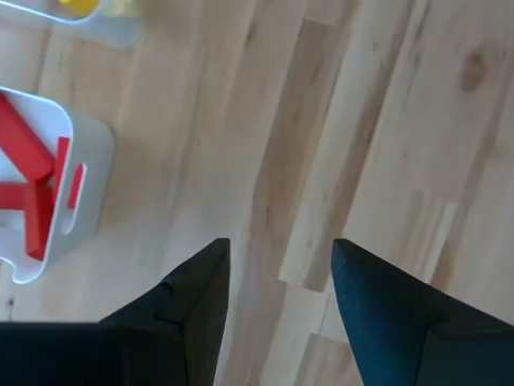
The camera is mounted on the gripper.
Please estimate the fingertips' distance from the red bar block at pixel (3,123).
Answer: approximately 0.326 metres
